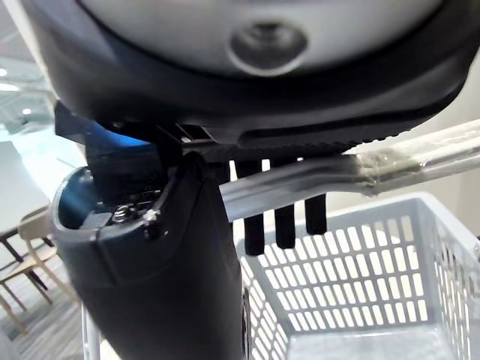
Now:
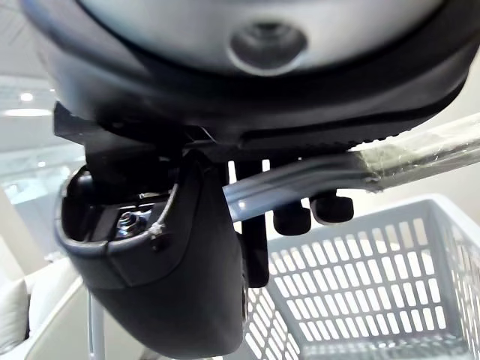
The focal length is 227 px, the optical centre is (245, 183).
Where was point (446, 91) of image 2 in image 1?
on the gripper
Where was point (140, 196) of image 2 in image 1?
moved
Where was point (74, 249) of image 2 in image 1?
moved
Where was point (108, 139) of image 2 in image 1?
moved
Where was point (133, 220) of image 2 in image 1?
on the gripper
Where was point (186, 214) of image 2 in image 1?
on the gripper
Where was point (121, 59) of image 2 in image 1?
moved
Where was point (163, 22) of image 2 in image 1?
moved
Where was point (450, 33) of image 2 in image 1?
on the gripper
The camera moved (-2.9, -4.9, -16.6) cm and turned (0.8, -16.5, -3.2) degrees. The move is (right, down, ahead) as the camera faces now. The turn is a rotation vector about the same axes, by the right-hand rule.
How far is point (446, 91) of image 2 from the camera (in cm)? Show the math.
Same point in image 1: it moves with the camera, so can't triangulate
Depth ≈ 5.4 cm
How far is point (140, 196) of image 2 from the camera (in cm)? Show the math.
Same point in image 1: it moved, so can't triangulate
Depth ≈ 6.6 cm
